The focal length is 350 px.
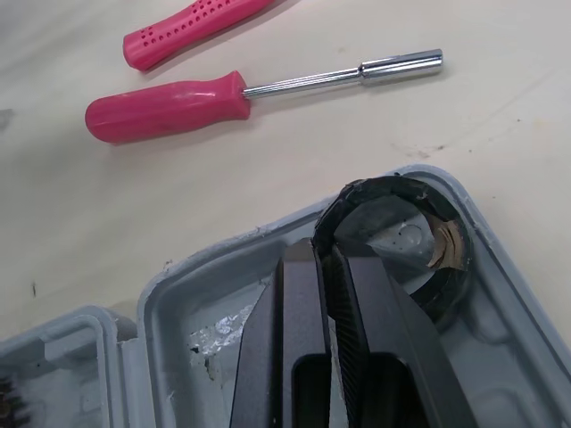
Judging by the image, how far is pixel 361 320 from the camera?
0.065m

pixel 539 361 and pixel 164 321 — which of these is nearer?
pixel 539 361

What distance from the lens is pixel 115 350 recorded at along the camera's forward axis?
128 millimetres

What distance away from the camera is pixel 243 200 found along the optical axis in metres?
0.168

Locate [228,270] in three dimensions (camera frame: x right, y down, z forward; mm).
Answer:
(-23, 22, 137)

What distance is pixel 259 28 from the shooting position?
212 millimetres

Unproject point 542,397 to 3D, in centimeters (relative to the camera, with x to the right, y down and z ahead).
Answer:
(7.1, 5.1, 9.7)

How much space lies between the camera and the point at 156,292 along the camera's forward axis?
131mm

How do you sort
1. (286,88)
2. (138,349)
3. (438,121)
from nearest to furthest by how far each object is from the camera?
(138,349) < (438,121) < (286,88)

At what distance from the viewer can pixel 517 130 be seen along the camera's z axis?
5.68 inches

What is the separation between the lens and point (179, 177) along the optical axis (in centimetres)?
18.4

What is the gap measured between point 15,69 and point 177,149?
19.3 centimetres

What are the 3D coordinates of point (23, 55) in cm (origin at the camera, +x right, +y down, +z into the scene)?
(-21.2, -12.7, 28.0)

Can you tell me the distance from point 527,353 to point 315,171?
0.103 m

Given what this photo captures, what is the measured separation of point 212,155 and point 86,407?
124 millimetres

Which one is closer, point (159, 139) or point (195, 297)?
point (195, 297)

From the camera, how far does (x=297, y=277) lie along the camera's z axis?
7.4 centimetres

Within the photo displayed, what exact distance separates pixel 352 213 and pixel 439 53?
103 millimetres

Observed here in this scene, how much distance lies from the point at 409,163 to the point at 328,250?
7.5 cm

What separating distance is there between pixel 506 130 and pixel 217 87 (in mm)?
132

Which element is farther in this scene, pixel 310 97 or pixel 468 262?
pixel 310 97

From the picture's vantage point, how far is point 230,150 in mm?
182

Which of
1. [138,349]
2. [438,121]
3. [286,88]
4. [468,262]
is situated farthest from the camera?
[286,88]
